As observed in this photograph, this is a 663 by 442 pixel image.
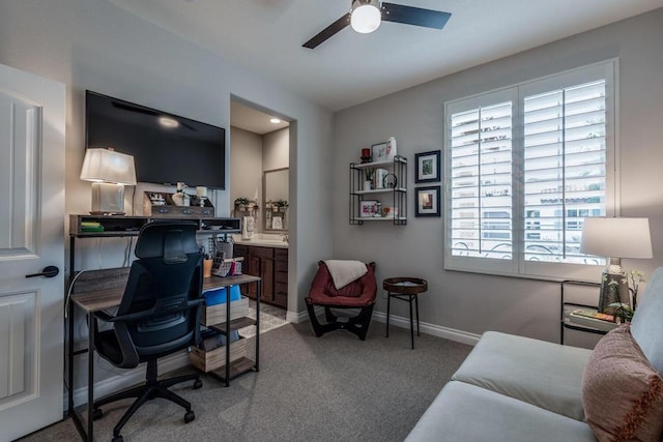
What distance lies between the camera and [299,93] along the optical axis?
3572 millimetres

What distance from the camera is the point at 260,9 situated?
2.15 meters

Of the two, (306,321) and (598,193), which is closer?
(598,193)

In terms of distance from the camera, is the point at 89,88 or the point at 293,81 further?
the point at 293,81

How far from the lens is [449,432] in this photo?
3.49 ft

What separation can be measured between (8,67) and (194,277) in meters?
1.51

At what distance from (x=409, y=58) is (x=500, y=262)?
2.08m

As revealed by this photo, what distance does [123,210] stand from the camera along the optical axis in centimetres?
198

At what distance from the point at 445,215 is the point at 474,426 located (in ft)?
7.38

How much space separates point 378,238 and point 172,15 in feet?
9.47

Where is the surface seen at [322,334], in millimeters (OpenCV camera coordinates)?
(-93, 1207, 3150)

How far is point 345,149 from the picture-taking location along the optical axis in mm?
3996

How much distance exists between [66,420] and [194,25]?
2855 mm

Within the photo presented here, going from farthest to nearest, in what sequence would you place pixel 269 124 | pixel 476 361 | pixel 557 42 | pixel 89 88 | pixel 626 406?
pixel 269 124, pixel 557 42, pixel 89 88, pixel 476 361, pixel 626 406

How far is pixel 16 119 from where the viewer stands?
1653mm

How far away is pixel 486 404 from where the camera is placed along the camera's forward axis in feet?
4.06

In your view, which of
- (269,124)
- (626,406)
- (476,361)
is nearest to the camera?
(626,406)

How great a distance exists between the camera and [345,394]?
2.10m

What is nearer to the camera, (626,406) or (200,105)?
(626,406)

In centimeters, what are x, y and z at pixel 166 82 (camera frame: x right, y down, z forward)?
(-134, -113, 242)

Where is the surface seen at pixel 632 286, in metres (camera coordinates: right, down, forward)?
(2.26, 0.49, 2.23)

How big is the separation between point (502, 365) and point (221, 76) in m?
3.13

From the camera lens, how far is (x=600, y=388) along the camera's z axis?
3.36ft
